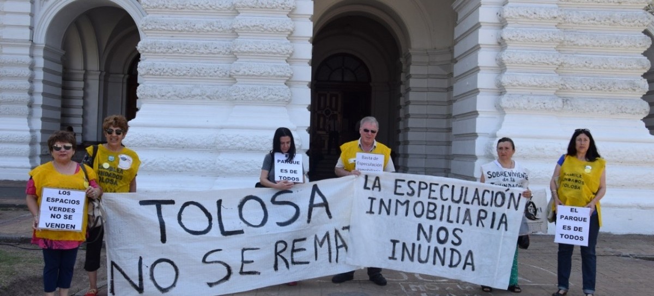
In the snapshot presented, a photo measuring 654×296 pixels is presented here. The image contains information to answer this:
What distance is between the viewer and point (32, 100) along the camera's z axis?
1480cm

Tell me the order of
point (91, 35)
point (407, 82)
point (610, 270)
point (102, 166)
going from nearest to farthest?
point (102, 166) → point (610, 270) → point (407, 82) → point (91, 35)

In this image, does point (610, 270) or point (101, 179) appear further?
point (610, 270)

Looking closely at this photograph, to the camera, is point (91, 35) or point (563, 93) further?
point (91, 35)

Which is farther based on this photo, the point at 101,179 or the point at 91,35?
the point at 91,35

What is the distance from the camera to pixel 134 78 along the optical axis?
2061 centimetres

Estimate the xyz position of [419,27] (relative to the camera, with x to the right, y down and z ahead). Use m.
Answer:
(2.37, -3.08, 14.38)

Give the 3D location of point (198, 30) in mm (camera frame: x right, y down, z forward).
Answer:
(-2257, -2075, 9922)

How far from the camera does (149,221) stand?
552 cm

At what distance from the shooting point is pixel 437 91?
14703mm

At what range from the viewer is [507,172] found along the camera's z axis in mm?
6000

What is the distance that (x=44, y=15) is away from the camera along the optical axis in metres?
14.5

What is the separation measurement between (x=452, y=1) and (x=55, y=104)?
11.1 metres

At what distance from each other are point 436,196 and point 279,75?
4.57m

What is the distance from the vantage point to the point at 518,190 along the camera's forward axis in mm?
5812

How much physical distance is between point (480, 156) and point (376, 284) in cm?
439

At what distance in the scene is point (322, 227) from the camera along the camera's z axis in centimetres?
593

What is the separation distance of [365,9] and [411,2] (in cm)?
148

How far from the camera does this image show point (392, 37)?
61.6 ft

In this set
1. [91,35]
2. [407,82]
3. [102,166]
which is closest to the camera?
[102,166]

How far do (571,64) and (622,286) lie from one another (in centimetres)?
483

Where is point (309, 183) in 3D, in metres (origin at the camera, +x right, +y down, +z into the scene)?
(-0.19, 0.38, 5.94)

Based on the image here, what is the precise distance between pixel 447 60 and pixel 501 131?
17.5 feet
